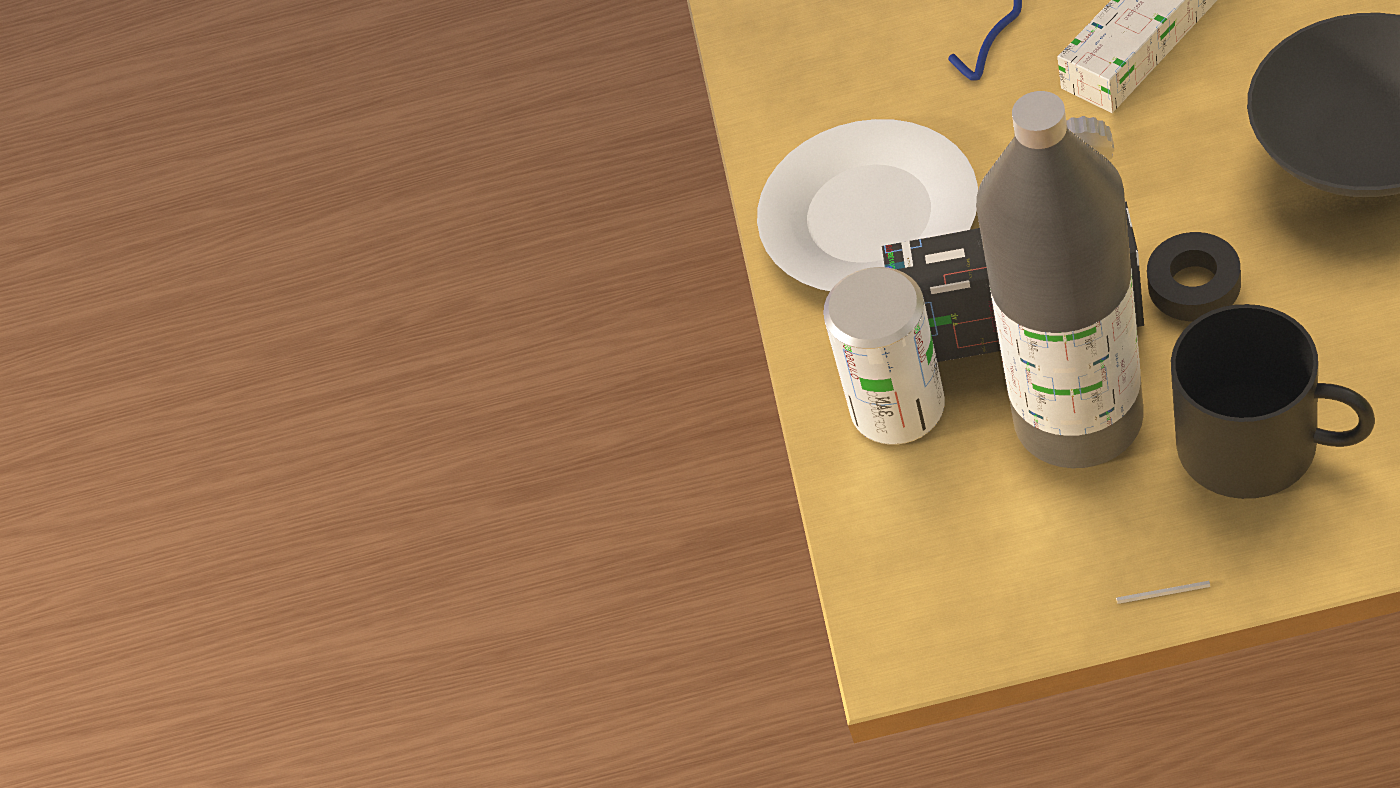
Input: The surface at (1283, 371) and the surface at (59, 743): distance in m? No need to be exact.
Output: 1.6 m or so.
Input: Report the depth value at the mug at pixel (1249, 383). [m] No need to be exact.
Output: 1.5 m from the camera.
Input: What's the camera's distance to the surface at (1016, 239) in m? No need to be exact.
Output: Roughly 1.3 m from the viewpoint.
